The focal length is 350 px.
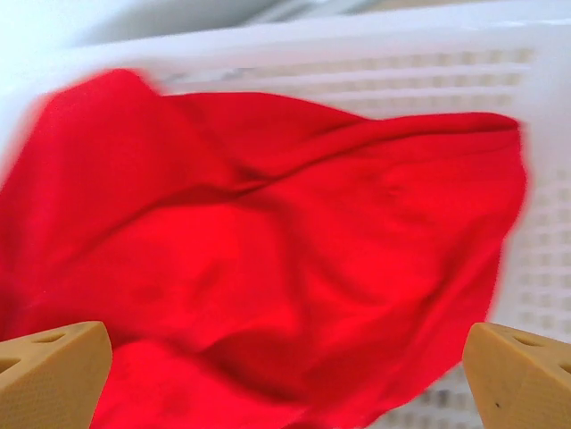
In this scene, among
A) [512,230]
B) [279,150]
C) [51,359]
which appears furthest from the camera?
[279,150]

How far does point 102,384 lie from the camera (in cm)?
9.3

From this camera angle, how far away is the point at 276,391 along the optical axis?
21.5 centimetres

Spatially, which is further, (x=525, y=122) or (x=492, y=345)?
(x=525, y=122)

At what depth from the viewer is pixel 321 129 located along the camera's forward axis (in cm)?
24.0

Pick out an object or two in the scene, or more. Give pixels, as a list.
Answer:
- white perforated plastic basket (357, 54)
- inside-out t-shirt (268, 250)

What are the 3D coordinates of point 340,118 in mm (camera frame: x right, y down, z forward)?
(39, -64, 239)

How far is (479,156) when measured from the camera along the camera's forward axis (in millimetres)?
219

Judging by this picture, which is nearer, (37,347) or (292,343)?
(37,347)

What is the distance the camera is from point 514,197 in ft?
0.680

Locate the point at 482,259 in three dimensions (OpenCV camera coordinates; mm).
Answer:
(117, 28, 206)

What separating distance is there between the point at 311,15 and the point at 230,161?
0.144 m

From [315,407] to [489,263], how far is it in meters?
0.135

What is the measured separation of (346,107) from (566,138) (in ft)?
0.463

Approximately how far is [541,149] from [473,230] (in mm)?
71

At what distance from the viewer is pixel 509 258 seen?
215 millimetres

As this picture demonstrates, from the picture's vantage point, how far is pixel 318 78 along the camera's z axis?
27.4 cm

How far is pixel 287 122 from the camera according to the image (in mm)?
243
